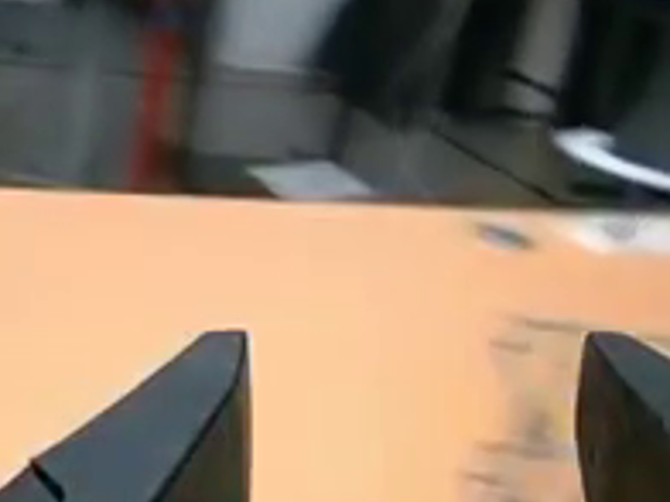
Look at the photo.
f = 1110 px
(1) Estimate the depth separation of the spot at pixel (x=70, y=35) relative to the spot at pixel (x=70, y=240). Answer in centimetres.
Solution: 225.6
(2) what is distance of the spot at pixel (x=651, y=391) to the camera
Answer in centimetres.
Solution: 9.0
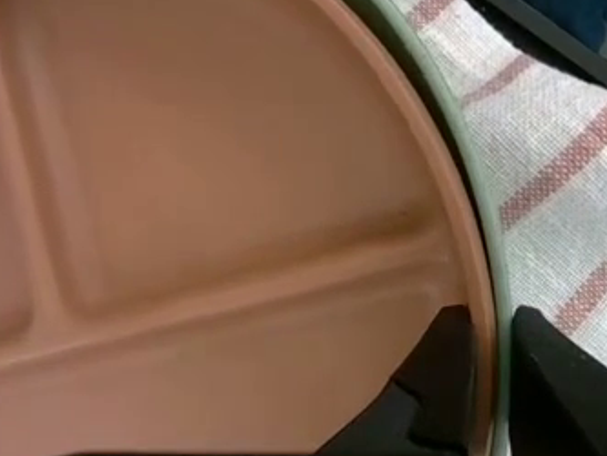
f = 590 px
(3) what is distance of the spot at pixel (x=538, y=30) to the camera
Answer in centimetres.
Solution: 15.7
